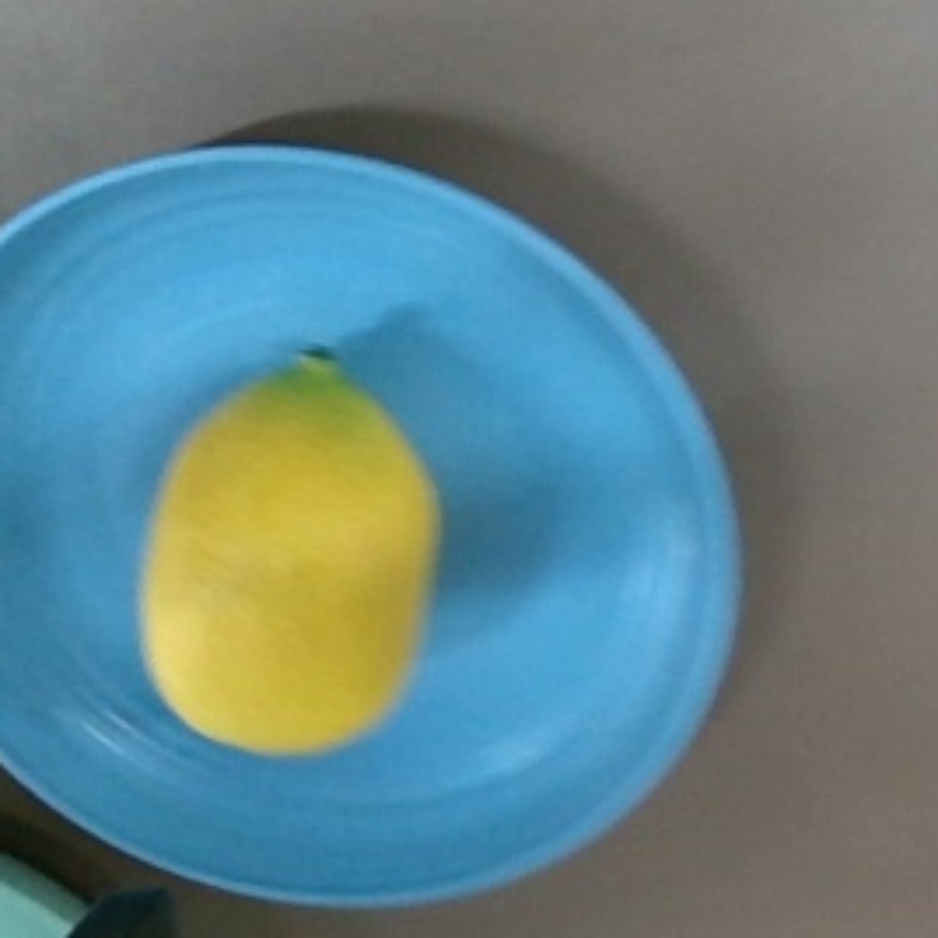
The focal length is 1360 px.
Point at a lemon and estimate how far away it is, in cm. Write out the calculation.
Pixel: (288, 561)
Edge pixels: (252, 751), (331, 360)
Span in pixels = √((331 − 252)² + (751 − 360)²) = 399 px
Real span ≈ 8.6 cm
Distance = focal length × real span ÷ span in pixels = 1360 × 8.6 ÷ 399 = 29.3 cm
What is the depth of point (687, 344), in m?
0.320
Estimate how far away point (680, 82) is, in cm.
29.7
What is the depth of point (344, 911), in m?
0.389
